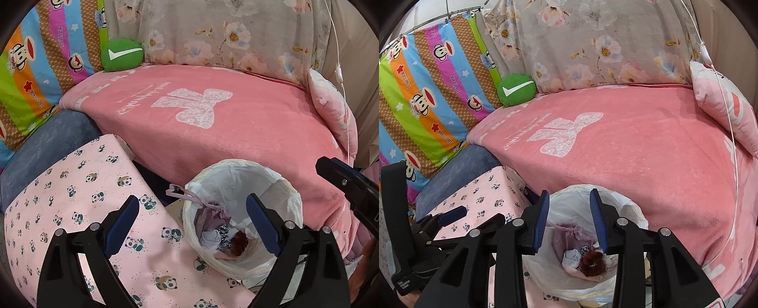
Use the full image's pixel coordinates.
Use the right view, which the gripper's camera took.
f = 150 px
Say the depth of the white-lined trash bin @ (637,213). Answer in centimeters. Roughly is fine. Around 24 centimetres.
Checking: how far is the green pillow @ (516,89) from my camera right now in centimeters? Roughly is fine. Around 107 centimetres.
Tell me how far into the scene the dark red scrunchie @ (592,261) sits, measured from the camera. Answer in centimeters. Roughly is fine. Around 32 centimetres.
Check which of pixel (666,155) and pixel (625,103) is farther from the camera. Pixel (625,103).
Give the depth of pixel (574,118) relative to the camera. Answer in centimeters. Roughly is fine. Around 57 centimetres.
